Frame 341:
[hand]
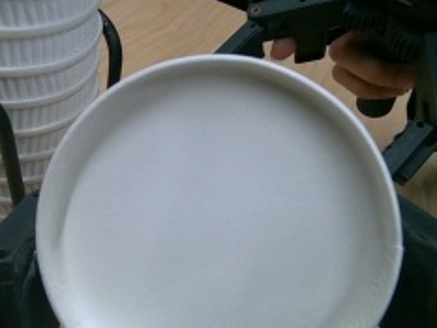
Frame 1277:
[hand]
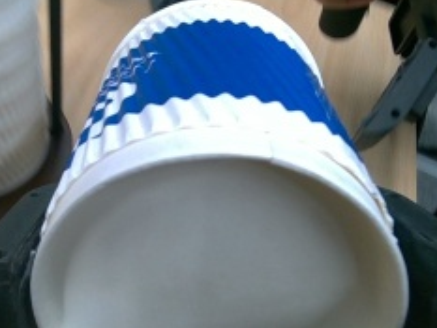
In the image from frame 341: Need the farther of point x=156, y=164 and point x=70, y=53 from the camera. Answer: Point x=70, y=53.
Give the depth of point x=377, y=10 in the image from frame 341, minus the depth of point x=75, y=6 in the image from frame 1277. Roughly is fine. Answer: -5 inches.
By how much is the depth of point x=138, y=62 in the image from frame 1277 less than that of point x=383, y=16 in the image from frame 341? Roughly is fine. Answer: 5 inches.
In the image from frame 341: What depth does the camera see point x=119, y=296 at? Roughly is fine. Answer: 3 inches.
